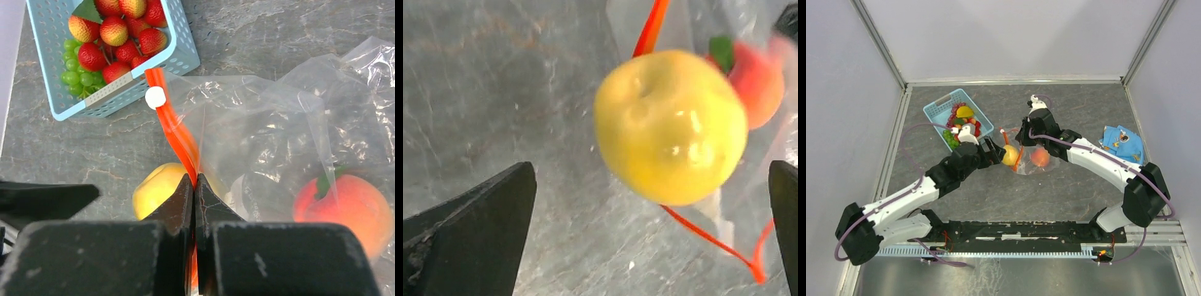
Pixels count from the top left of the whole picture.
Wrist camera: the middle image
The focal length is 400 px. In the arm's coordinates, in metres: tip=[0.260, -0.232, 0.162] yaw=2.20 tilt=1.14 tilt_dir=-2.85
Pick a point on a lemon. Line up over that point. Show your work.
Lemon: at (670, 127)
Going straight down, the gripper lands at: (520, 176)
Offset right in the picture ≈ 0.017 m
Offset up in the picture ≈ 0.018 m
Picture right, in the arm's axes = (cos(yaw), sin(yaw)) = (cos(2.20), sin(2.20)) = (-0.589, 0.808)
Picture up, in the arm's axes = (-sin(yaw), cos(yaw)) = (-0.808, -0.589)
Move = offset right × picture right + offset up × picture up = 0.017 × (-0.589, 0.808) + 0.018 × (-0.808, -0.589) = (-0.025, 0.003) m
Goal = tip + move = (0.260, -0.232) + (-0.025, 0.003) = (0.235, -0.229) m
Distance to move = √((-0.025)² + 0.003²) = 0.025 m
Already lined up (within 0.02 m)? 0.025 ≥ 0.02, so no
